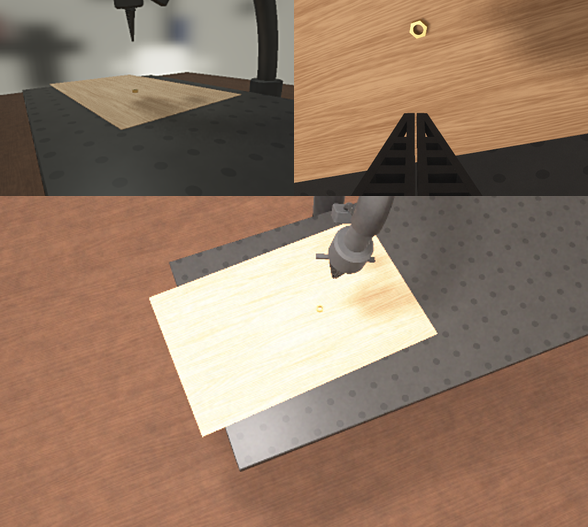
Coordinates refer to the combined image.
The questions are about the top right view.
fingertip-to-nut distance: 14.3 cm.
